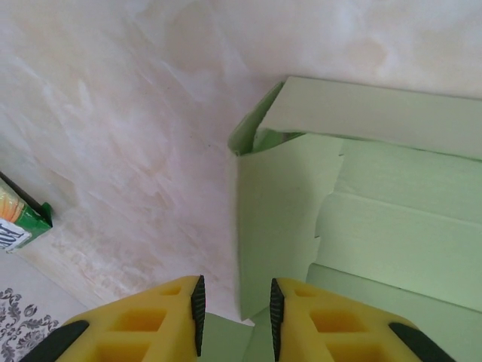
How far from the tips of my gripper is the paper box located at (357, 179)? Use millimetres. Reply in plain English.

From the end effector fingertips to the paper box located at (357, 179) it is 64 mm.

The green snack packet located at (25, 219) — how far ahead of the fingertips along the approach axis? Use millimetres. Reply in plain English.

The forward distance from the fingertips along the tool axis to the green snack packet located at (25, 219) is 128 mm.

In which lateral direction, left or right, does the green snack packet located at (25, 219) sit relative to the gripper? Reply in plain English.

The lateral correction needed for the green snack packet located at (25, 219) is to the left.

